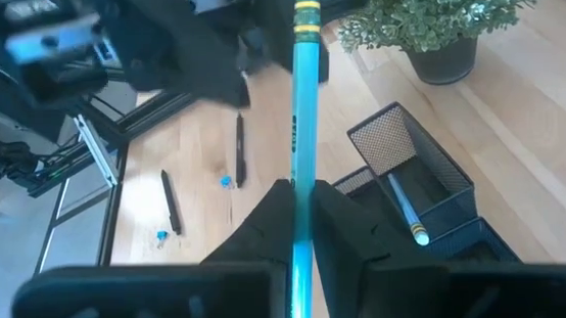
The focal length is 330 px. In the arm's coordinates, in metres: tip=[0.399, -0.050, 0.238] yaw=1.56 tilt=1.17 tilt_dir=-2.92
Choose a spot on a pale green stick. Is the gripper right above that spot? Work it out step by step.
Pale green stick: pixel (299, 95)
Where the gripper would land: below the image
Offset right in the image ≈ 0.015 m
Offset up in the image ≈ 0.010 m
Image right, in the arm's axes = (cos(yaw), sin(yaw)) = (cos(1.56), sin(1.56)) = (0.011, 1.000)
Image up, in the arm's axes = (-sin(yaw), cos(yaw)) = (-1.000, 0.011)
Move = offset right × image right + offset up × image up = 0.015 × (0.011, 1.000) + 0.010 × (-1.000, 0.011) = (-0.010, 0.015) m
Goal = tip + move = (0.399, -0.050) + (-0.010, 0.015) = (0.389, -0.035) m
Length of the move = √((-0.010)² + 0.015²) = 0.018 m
Lined up (within 0.02 m)? 0.018 < 0.02, so yes
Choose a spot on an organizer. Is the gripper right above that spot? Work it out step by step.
Organizer: pixel (425, 182)
Where the gripper would land: below the image
Offset right in the image ≈ 0.043 m
Offset up in the image ≈ 0.139 m
Image right, in the arm's axes = (cos(yaw), sin(yaw)) = (cos(1.56), sin(1.56)) = (0.011, 1.000)
Image up, in the arm's axes = (-sin(yaw), cos(yaw)) = (-1.000, 0.011)
Move = offset right × image right + offset up × image up = 0.043 × (0.011, 1.000) + 0.139 × (-1.000, 0.011) = (-0.139, 0.045) m
Goal = tip + move = (0.399, -0.050) + (-0.139, 0.045) = (0.260, -0.005) m
Length of the move = √((-0.139)² + 0.045²) = 0.146 m
Lined up (within 0.02 m)? 0.146 ≥ 0.02, so no
